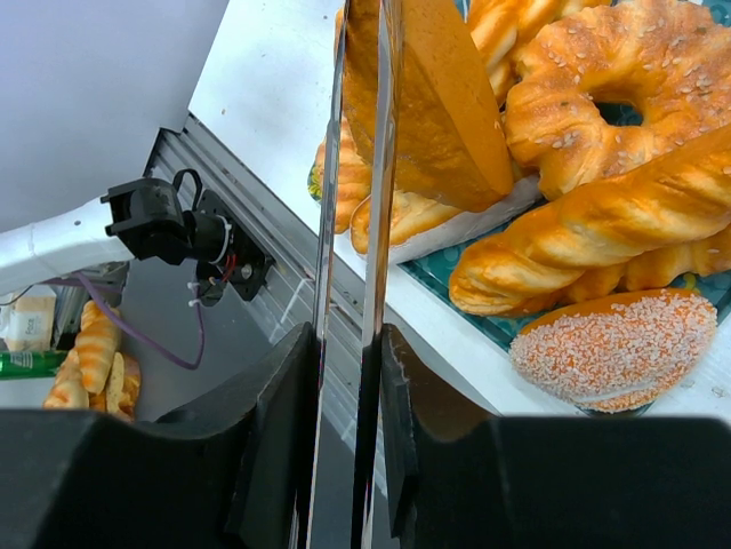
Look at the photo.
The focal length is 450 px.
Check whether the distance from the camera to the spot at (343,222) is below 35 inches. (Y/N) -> Y.
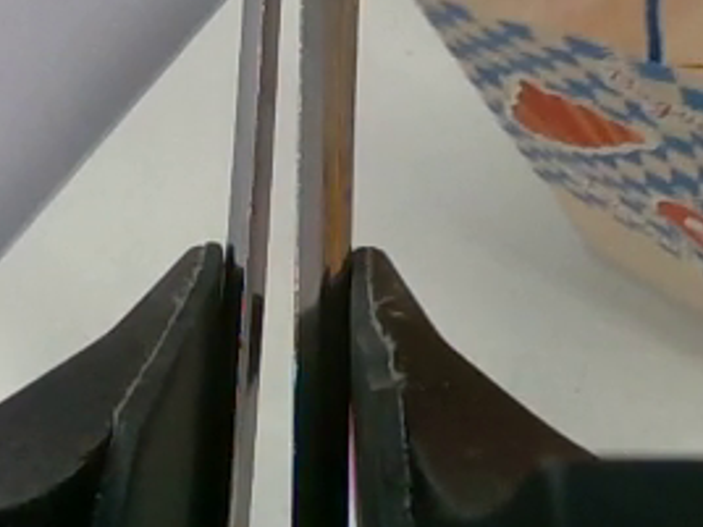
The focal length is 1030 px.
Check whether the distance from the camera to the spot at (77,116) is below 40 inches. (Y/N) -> Y.
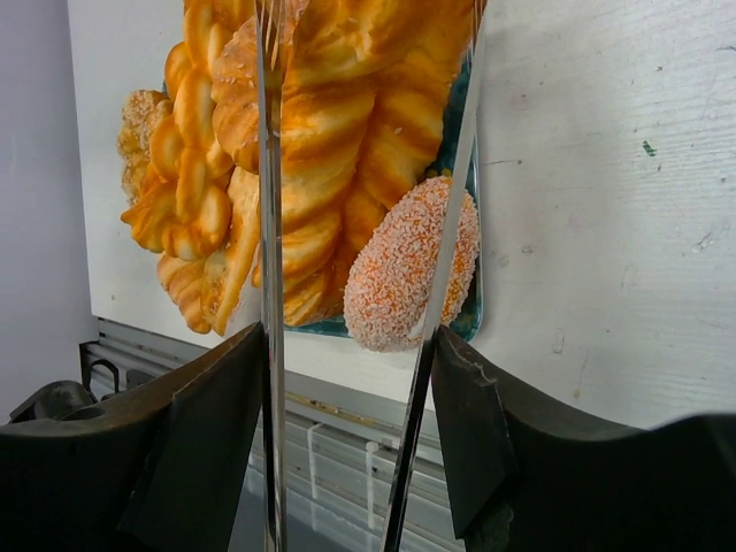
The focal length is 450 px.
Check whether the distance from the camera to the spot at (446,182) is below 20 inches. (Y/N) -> Y.
